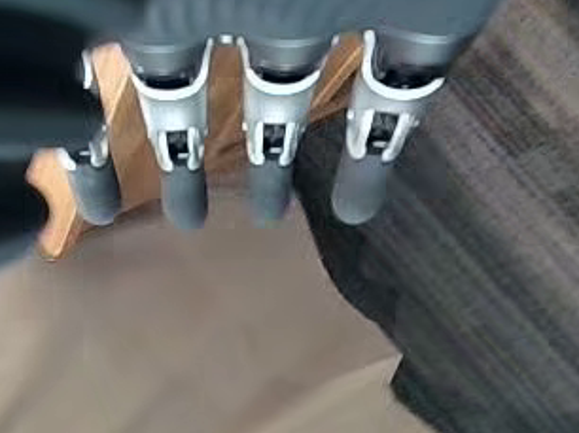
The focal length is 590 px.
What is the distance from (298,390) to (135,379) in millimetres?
138

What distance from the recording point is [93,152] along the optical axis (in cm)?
14.9

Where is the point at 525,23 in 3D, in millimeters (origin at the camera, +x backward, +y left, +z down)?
(-688, -225, -184)

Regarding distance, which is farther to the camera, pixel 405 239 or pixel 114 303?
pixel 405 239

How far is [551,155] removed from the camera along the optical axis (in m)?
0.707

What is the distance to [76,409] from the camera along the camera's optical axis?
442 millimetres

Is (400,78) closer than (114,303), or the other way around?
(400,78)

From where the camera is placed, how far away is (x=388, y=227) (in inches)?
31.48

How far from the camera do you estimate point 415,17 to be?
0.093 metres

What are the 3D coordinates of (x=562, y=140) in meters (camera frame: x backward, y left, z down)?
(-0.699, -0.272, -0.071)

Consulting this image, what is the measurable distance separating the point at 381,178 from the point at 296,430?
0.383m

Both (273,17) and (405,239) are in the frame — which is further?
(405,239)

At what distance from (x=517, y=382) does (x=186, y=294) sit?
470 millimetres

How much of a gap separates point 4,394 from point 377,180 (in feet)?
1.323

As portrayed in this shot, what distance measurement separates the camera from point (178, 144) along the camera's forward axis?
16.1 centimetres

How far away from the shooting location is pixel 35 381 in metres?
0.449

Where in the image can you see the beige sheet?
[224,384]

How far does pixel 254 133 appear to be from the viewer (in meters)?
0.162
